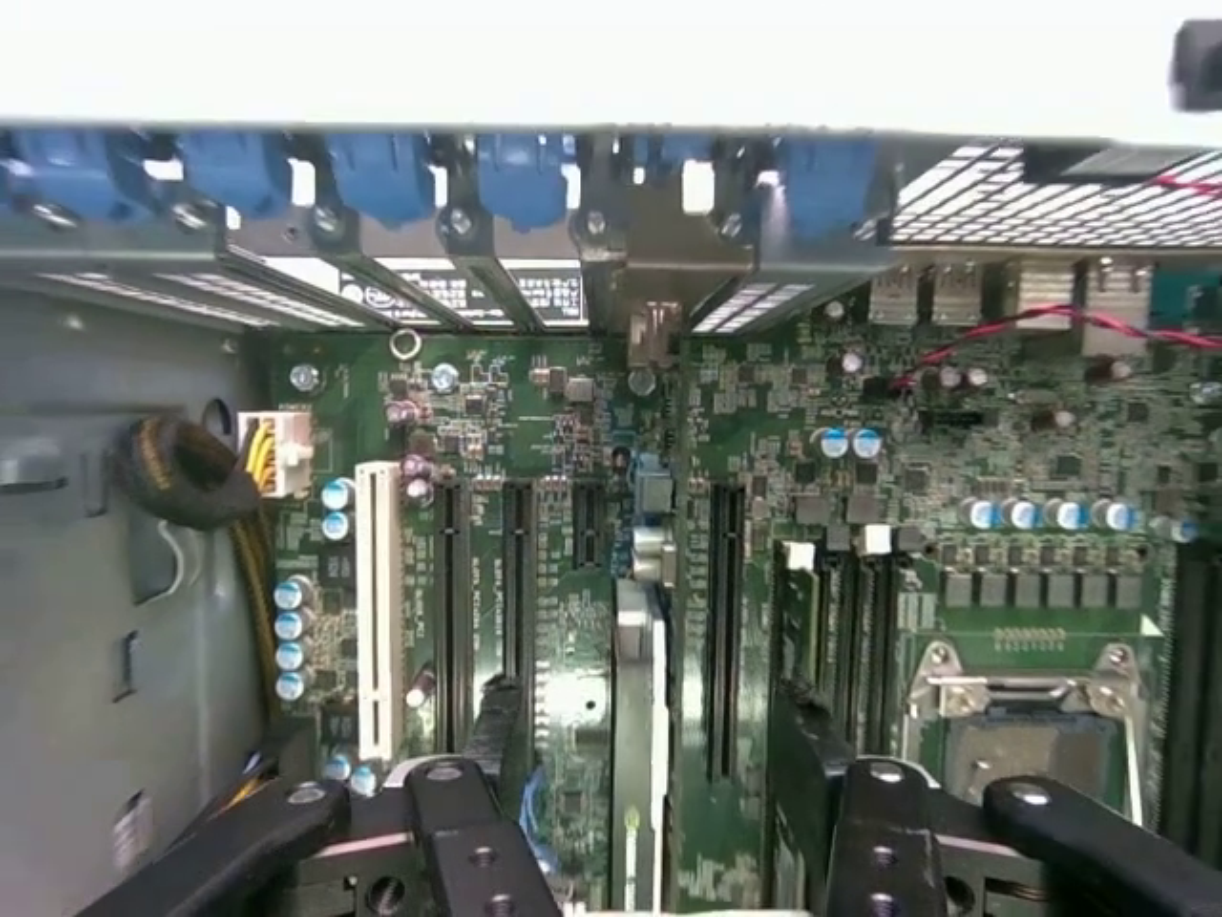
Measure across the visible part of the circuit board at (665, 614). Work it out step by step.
Physical span ~ 26.1 cm
Edge pixels: (316, 630), (1171, 592)
Span in the image = sqrt((1171 - 316)**2 + (630 - 592)**2) = 856 px
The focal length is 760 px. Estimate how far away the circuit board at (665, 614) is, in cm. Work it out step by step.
Depth = focal length * physical span / span in the image = 760 * 26.1 / 856 = 23.2 cm
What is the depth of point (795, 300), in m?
0.146
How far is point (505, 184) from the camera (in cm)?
10.1
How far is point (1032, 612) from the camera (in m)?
0.229
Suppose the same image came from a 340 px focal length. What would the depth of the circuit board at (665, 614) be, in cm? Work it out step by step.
Depth = focal length * physical span / span in the image = 340 * 26.1 / 856 = 10.4 cm
